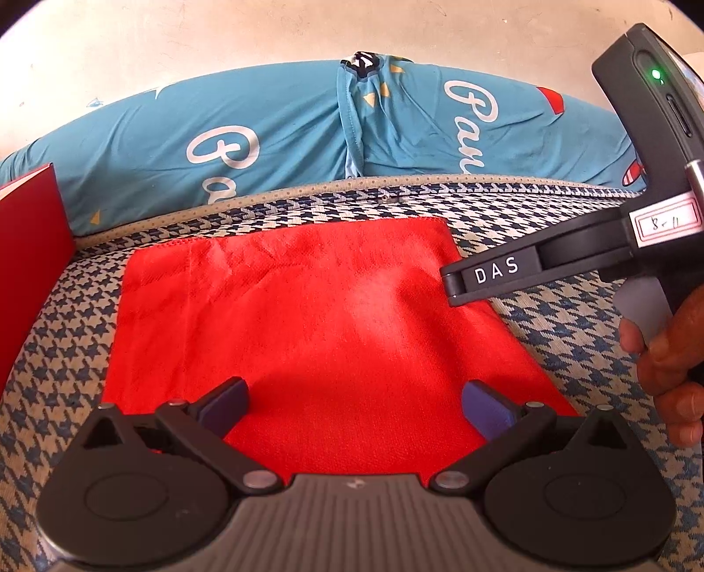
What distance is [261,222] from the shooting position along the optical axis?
313mm

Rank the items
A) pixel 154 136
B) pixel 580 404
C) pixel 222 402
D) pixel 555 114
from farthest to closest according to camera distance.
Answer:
1. pixel 555 114
2. pixel 154 136
3. pixel 580 404
4. pixel 222 402

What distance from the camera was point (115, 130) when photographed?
10.65 inches

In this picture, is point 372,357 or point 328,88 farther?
point 328,88

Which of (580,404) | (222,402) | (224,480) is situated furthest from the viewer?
(580,404)

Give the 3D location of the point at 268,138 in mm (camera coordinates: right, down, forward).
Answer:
(-95, -186, 323)

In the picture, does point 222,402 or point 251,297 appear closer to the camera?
point 222,402

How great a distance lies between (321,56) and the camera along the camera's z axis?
1.165 feet

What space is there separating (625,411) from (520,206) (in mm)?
277

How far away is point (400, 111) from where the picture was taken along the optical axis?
340 millimetres

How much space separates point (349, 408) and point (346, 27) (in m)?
0.48

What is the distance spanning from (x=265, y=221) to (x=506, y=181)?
305 millimetres

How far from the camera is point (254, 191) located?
0.34 metres

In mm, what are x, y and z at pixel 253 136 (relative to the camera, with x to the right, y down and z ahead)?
(-112, -188, 318)

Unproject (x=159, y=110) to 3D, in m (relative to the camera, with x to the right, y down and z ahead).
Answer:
(-0.228, -0.227, 0.281)

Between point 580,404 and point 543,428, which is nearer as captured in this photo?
point 543,428

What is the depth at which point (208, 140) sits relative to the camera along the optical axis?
308mm

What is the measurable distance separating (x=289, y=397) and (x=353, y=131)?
11.97 inches

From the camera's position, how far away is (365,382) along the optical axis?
15.1 centimetres

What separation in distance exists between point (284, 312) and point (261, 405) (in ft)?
0.18

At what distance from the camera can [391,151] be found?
358 mm

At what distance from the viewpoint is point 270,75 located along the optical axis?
30.5 centimetres

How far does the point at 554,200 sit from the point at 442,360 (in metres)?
0.35
